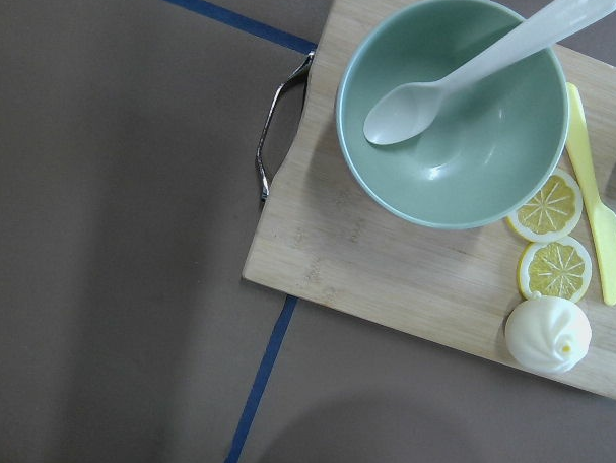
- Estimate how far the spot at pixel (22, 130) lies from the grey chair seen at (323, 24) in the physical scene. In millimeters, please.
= not found
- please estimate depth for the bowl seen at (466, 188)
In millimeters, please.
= 312
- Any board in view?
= yes
